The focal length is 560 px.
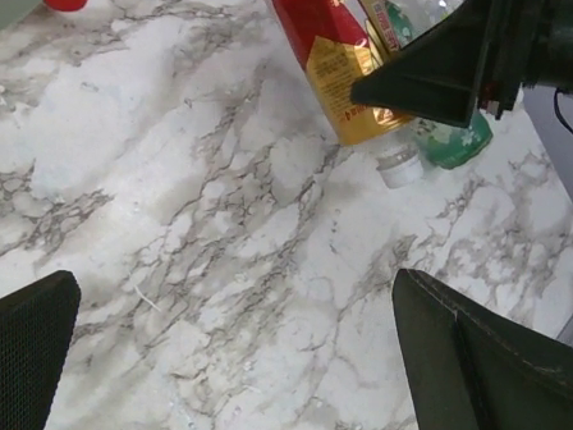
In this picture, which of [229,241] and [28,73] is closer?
[28,73]

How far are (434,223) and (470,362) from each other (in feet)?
1.63

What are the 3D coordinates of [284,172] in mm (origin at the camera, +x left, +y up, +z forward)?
(2, 37, 485)

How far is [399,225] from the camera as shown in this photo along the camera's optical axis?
0.55 meters

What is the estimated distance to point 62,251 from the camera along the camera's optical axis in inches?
14.29

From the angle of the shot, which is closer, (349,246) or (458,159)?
(349,246)

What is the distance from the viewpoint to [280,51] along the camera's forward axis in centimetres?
51.3

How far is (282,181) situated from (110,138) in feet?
0.49

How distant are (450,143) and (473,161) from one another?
0.11 m

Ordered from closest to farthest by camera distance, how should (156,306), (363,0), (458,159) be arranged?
(363,0), (156,306), (458,159)

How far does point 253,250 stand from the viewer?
0.45 meters

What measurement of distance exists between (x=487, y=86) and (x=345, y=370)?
26.0cm

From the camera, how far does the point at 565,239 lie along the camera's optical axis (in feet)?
2.37

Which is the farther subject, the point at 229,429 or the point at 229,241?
the point at 229,241

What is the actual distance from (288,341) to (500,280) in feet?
0.96

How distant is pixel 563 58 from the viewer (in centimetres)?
33.0

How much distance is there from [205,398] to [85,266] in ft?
0.42

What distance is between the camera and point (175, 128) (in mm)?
433

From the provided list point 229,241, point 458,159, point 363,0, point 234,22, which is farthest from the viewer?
point 458,159

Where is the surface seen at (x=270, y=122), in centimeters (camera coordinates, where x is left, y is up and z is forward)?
(1.5, 8.1, 48.7)

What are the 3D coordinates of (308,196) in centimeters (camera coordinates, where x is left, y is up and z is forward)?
(-1.9, 1.6, 49.5)

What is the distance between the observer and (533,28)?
32.0cm

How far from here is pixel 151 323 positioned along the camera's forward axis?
388mm
